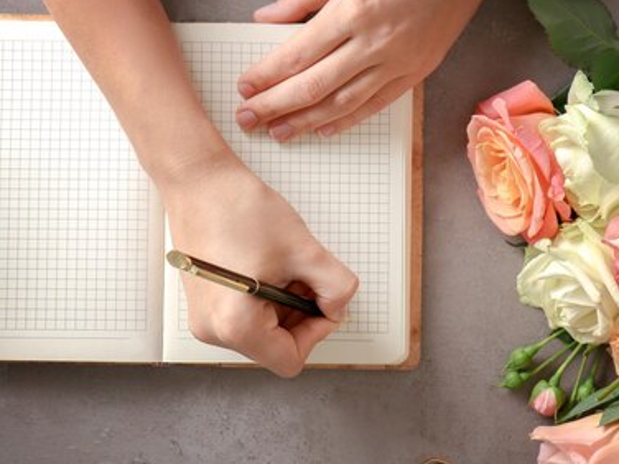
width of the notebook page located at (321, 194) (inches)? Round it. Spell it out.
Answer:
Six inches
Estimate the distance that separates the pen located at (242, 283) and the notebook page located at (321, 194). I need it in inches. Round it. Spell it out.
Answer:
Four inches
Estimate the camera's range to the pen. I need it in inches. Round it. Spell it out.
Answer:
Thirty inches
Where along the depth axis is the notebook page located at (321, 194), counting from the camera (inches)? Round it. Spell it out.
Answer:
Thirty-four inches
